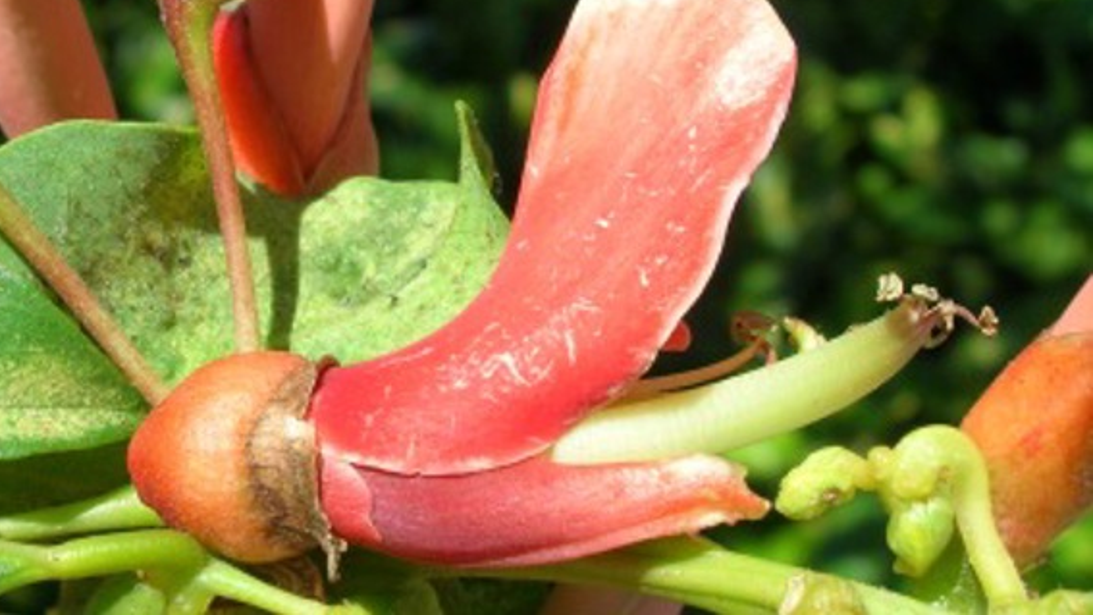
(1) For a 1 inch opening, is the brown calyx located at (238, 459) narrow enough? Return a boolean.
Solution: true
(2) How wide is the coral tree flower located at (540, 309), so I know how far to open the claw, in inches? Number only.
Solution: 0.8
(3) Let me know the depth of the pale green stamen tube. [inches] Number only.
Solution: 8.5
(4) Give me the range from the camera to the green leaf located at (295, 247). [inches] Number only.
Solution: 9.7
